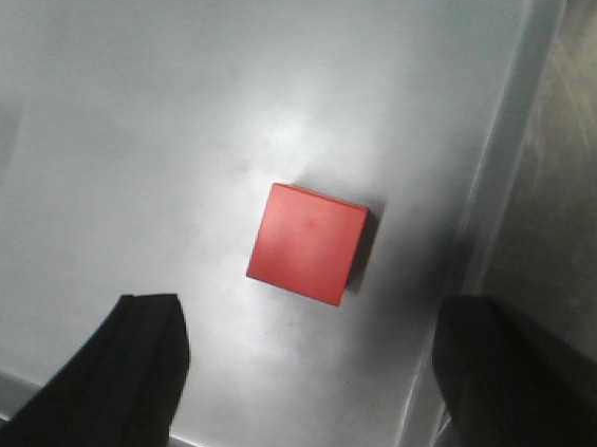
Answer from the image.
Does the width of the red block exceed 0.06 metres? No.
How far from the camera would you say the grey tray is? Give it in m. About 0.237 metres.
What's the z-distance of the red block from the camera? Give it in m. About 0.189 metres.
